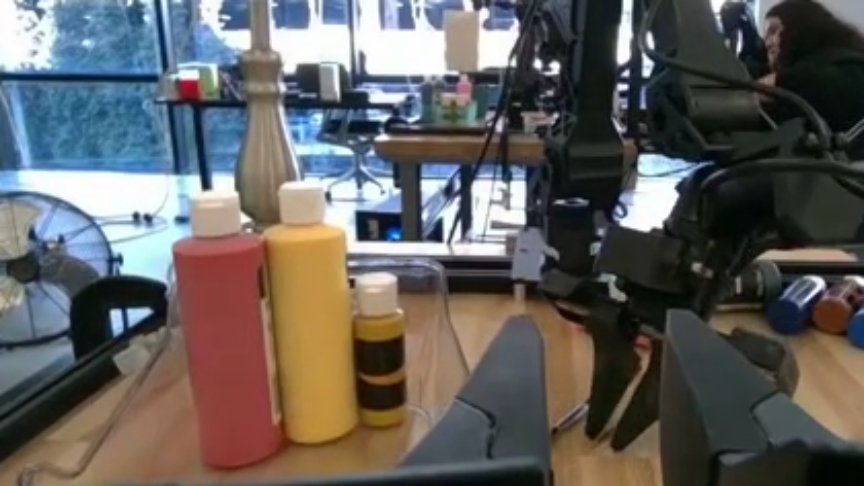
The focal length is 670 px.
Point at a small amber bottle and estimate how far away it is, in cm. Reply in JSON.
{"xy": [379, 320], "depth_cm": 42.9}
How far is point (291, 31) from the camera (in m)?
4.17
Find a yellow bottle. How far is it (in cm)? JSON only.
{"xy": [305, 241], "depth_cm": 39.3}
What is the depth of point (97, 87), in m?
4.22
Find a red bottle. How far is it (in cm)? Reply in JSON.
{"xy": [219, 258], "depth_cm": 36.6}
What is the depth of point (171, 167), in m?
4.34
